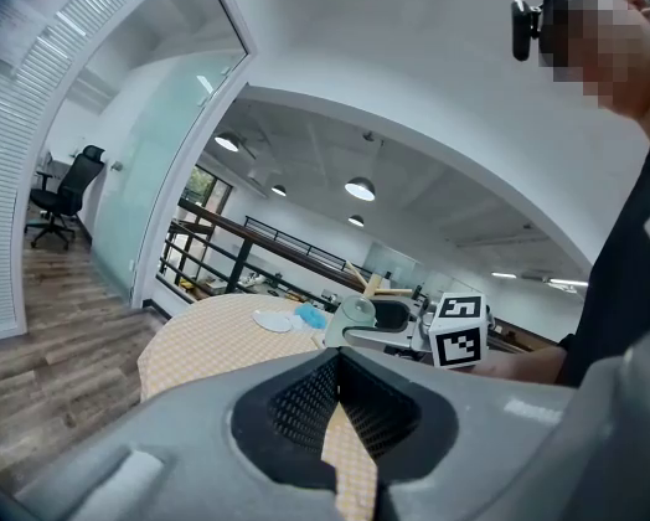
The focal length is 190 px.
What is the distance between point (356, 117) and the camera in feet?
4.097

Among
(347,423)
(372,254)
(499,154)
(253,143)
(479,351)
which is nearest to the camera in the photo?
(479,351)

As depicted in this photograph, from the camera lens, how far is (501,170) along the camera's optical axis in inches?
39.99

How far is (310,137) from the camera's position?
154.09 inches

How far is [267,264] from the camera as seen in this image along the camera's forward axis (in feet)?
25.118

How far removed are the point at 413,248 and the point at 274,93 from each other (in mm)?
5950

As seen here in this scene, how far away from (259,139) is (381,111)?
454.5 cm

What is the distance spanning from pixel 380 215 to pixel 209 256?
6358 mm

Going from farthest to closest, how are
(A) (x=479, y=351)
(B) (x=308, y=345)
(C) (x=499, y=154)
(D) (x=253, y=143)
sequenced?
1. (D) (x=253, y=143)
2. (C) (x=499, y=154)
3. (B) (x=308, y=345)
4. (A) (x=479, y=351)

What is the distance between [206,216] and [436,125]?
190.8 centimetres

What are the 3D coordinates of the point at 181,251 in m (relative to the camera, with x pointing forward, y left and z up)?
(1.397, 1.216, 0.073)

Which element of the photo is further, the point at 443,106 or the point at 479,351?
the point at 443,106

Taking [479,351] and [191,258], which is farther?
[191,258]

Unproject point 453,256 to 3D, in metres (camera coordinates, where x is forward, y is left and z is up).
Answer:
(5.796, -4.555, 0.141)

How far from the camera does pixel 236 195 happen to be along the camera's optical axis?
688.9cm

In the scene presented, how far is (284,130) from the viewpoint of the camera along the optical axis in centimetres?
397.2

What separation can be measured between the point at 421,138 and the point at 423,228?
5.413m

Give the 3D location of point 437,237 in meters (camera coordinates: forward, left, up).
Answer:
(5.820, -3.890, 0.796)

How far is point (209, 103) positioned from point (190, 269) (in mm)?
6606

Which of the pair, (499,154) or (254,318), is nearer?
(254,318)

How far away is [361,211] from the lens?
6077 mm

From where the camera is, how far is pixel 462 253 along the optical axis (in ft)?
18.838

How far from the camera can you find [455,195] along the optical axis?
366.1cm
